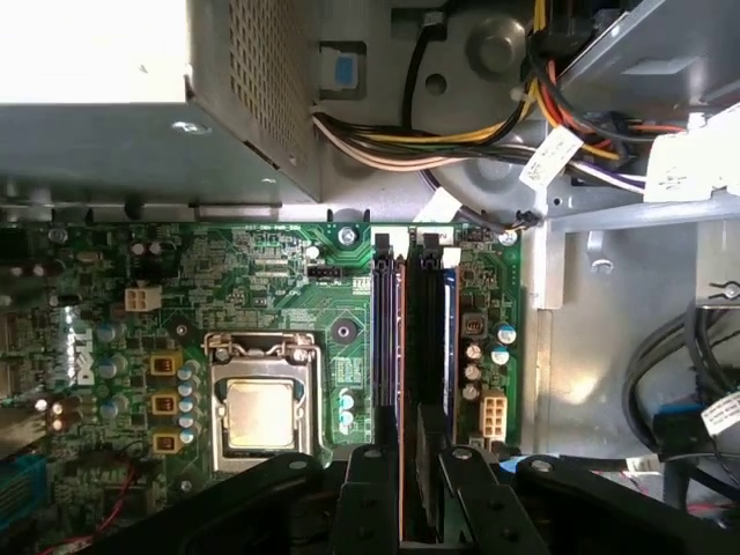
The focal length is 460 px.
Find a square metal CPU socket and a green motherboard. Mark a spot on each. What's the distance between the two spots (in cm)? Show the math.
Square metal CPU socket: at (260, 422), depth ≈ 20.9 cm
Green motherboard: at (145, 332), depth ≈ 21.1 cm
Offset in the image plane ≈ 6.8 cm
Depth offset = 21.1 - 20.9 = 0.2 cm
Distance = √(offset in the image plane² + depth offset²) = √(6.8² + 0.2²) = 6.8 cm
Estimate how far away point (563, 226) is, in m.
0.19
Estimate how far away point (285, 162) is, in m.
0.13
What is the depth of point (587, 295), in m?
0.22
